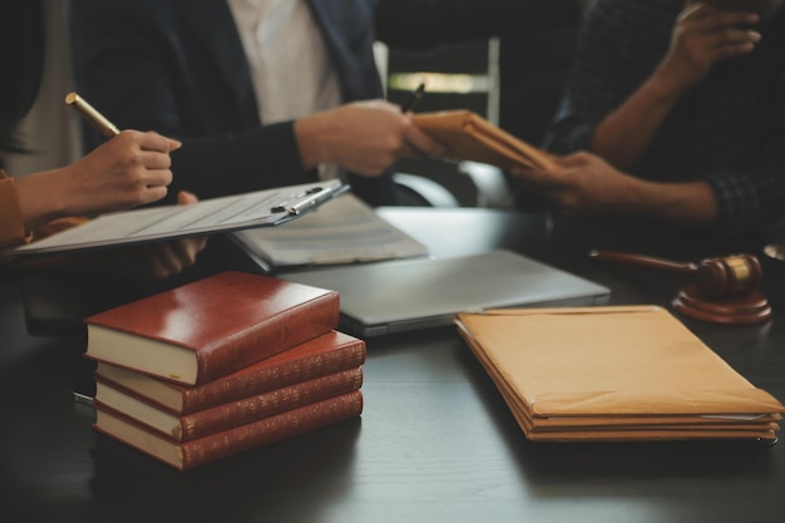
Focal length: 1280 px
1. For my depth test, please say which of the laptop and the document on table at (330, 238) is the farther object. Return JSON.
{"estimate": "document on table"}
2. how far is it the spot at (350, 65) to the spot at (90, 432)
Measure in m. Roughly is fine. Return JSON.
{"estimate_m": 1.0}
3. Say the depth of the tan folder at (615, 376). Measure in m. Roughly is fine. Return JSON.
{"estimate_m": 1.0}
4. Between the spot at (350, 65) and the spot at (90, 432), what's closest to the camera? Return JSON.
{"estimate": "spot at (90, 432)"}
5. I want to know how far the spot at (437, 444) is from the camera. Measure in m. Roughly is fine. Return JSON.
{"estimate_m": 1.0}
